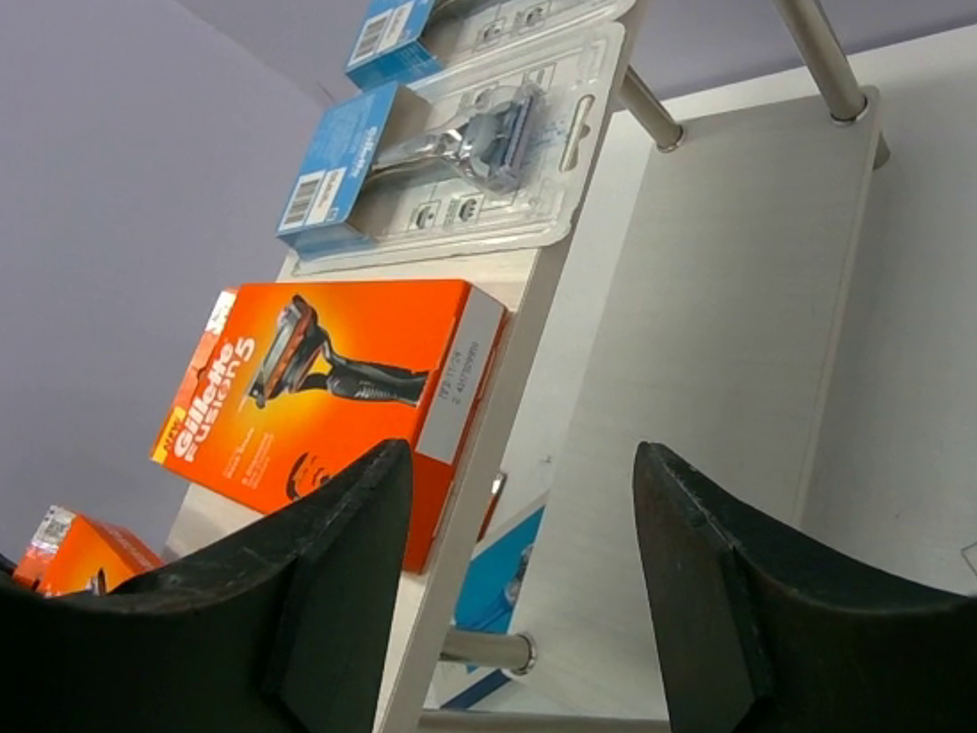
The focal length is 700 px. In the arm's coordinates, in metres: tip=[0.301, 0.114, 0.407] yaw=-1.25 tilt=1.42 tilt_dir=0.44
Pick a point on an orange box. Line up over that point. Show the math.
Orange box: at (77, 554)
Spot straight below the gripper: (944, 634)
Gap right in the image ≈ -0.265 m
Gap up in the image ≈ 0.017 m
Image right, in the arm's axes = (cos(yaw), sin(yaw)) = (cos(-1.25), sin(-1.25)) = (0.315, -0.949)
Image up, in the arm's axes = (-sin(yaw), cos(yaw)) = (0.949, 0.315)
Move = gap right · image right + gap up · image up = -0.265 · (0.315, -0.949) + 0.017 · (0.949, 0.315) = (-0.067, 0.257) m
Goal = tip + move = (0.301, 0.114) + (-0.067, 0.257) = (0.234, 0.371) m
Length of the move = √((-0.067)² + 0.257²) = 0.266 m
Lined up before moving (within 0.02 m)? 0.266 ≥ 0.02, so no
